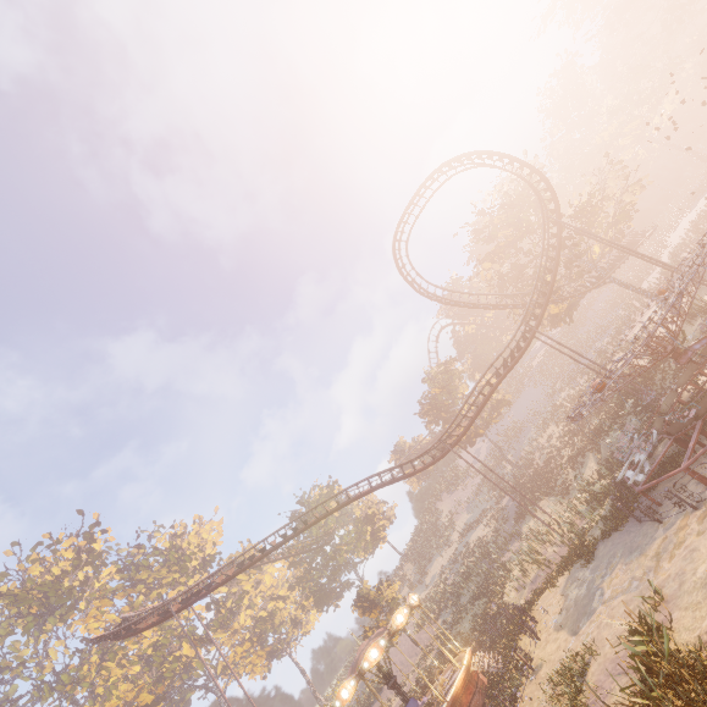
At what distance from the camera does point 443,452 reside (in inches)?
1164

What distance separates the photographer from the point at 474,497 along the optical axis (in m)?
57.5

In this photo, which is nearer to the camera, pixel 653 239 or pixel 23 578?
pixel 23 578

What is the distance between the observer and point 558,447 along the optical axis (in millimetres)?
40050

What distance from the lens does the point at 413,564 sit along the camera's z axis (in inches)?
2478

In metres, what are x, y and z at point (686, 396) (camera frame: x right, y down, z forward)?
(18.78, 2.37, 21.98)

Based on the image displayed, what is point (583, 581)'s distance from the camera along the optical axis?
17361 millimetres

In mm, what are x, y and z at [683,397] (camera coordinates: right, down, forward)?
(18834, 2469, 22300)

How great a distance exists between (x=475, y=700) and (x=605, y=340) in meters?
45.4

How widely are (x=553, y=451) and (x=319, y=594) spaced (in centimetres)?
3434

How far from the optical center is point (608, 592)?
563 inches

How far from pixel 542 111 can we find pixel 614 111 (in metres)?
12.1

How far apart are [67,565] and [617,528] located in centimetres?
5972

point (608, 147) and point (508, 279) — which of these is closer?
point (508, 279)

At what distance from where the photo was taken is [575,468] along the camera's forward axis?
3243 cm

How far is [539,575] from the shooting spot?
2404 centimetres

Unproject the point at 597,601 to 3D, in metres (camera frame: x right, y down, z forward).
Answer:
(8.99, 9.08, 14.67)

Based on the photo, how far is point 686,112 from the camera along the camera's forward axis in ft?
223

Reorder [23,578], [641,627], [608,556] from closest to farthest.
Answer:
[641,627]
[608,556]
[23,578]

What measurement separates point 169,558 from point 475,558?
127 ft

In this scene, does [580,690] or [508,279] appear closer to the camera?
[580,690]

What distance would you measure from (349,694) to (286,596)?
4163 centimetres

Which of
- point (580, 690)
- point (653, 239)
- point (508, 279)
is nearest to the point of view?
point (580, 690)
